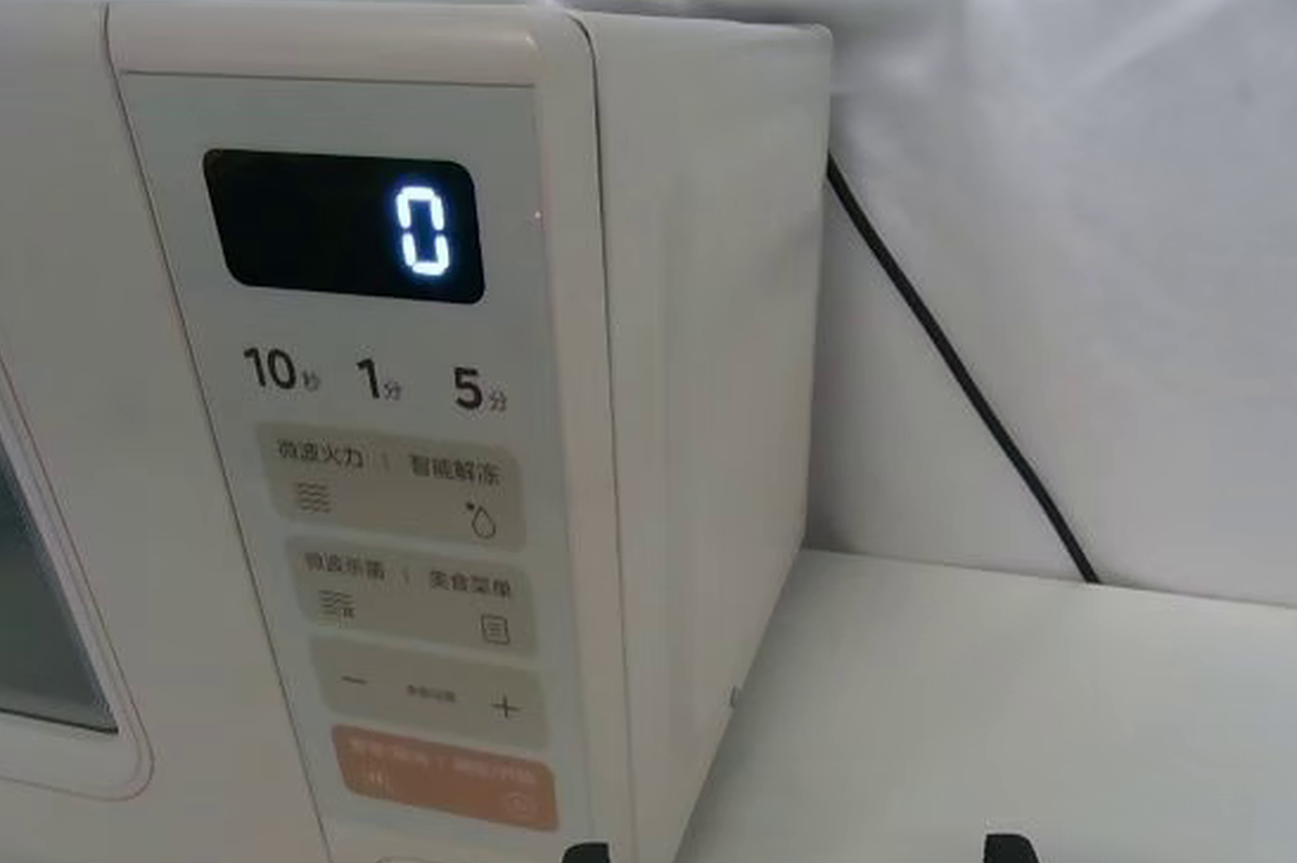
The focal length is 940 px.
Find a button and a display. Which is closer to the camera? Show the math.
Button: at (387, 482), depth: about 19.0 cm
Display: at (309, 221), depth: about 16.6 cm
Comparison: 16.6 < 19.0
Closer to the camera: display
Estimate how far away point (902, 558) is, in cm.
52.2
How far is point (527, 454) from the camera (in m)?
0.180
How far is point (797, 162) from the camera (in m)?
0.355
